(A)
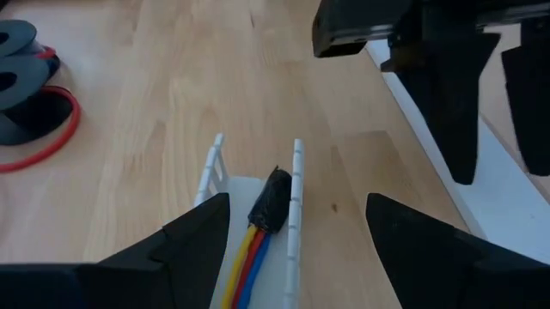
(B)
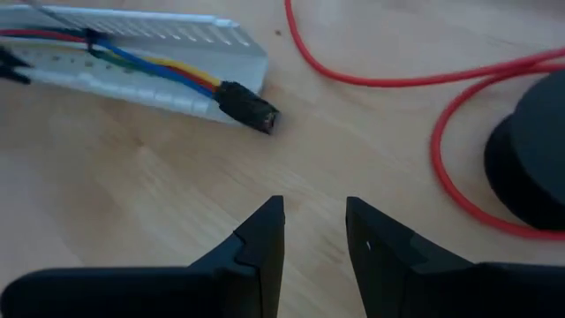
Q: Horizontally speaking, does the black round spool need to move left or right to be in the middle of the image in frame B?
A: left
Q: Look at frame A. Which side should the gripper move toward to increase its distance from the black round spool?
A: right
